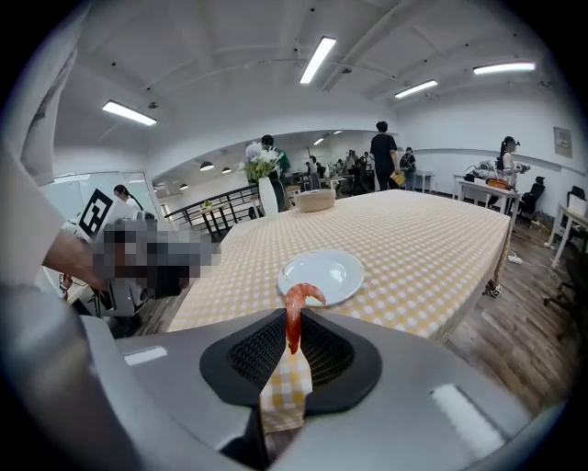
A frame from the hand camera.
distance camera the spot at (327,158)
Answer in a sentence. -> The picture puts the spot at (327,158) at a depth of 454.5 centimetres.
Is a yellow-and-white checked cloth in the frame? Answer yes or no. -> yes
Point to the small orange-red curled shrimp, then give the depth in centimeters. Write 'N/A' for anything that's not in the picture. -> (295,315), 10.5 centimetres
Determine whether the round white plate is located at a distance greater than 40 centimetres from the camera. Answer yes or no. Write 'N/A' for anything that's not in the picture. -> no
